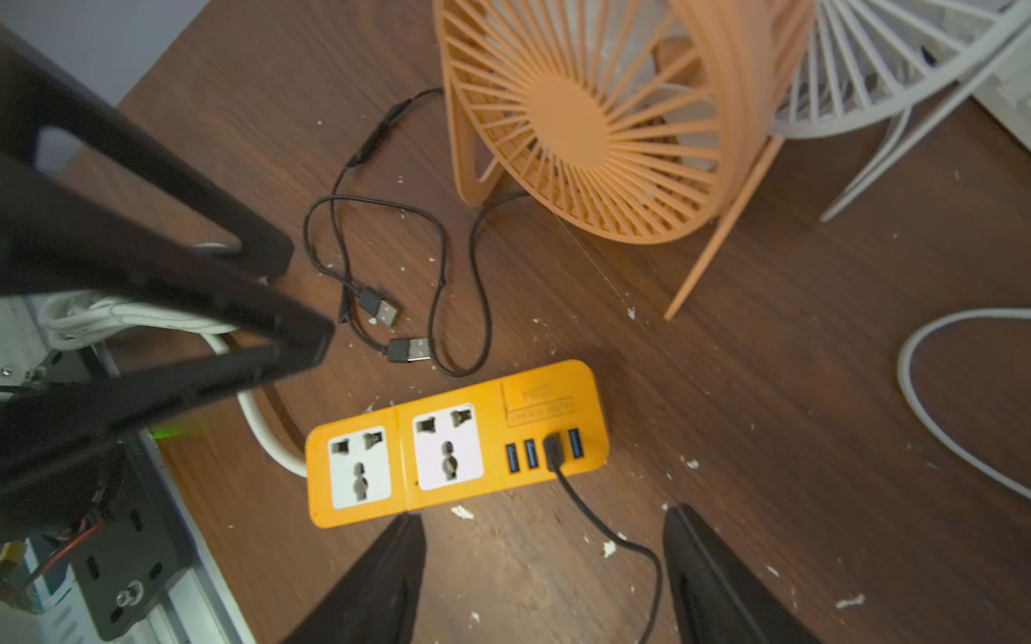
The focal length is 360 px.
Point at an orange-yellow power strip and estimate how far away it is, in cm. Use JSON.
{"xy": [452, 446], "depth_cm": 18.2}
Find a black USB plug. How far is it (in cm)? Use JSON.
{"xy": [381, 309], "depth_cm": 23.3}
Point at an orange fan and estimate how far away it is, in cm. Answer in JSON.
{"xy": [614, 101], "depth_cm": 12.1}
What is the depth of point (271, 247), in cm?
14.2
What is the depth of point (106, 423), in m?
0.08
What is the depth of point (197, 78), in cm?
31.9
